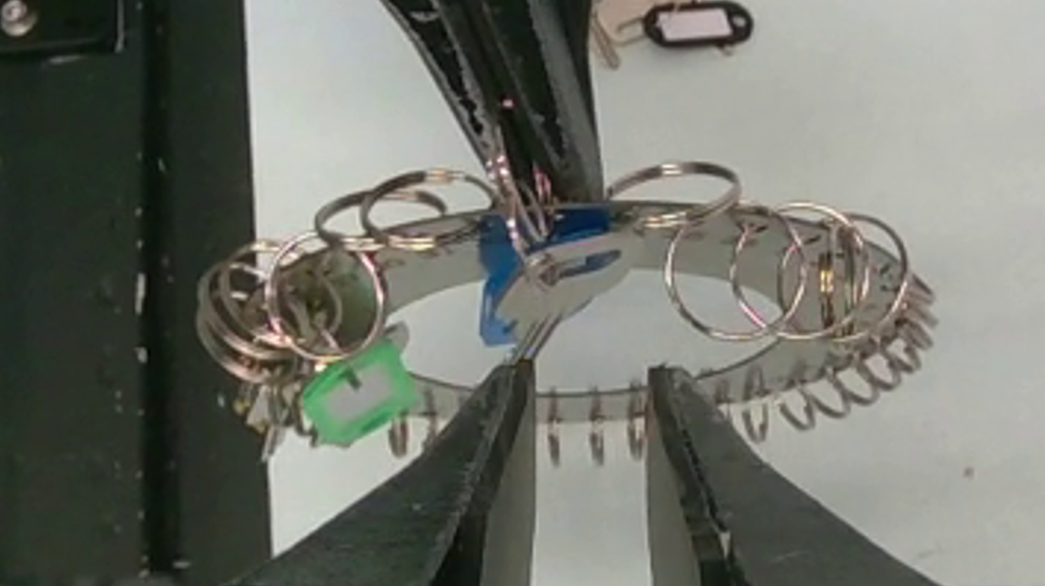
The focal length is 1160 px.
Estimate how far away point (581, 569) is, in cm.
39.4
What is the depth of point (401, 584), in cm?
8.0
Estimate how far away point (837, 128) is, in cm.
47.3
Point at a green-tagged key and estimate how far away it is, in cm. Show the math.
Pixel: (360, 393)
Edges: (309, 420), (407, 371)
Apparent span = sqrt((407 - 309)^2 + (420 - 371)^2) = 110 px
True span: about 2.1 cm
Depth = focal length * true span / apparent span = 1160 * 2.1 / 110 = 22.1 cm
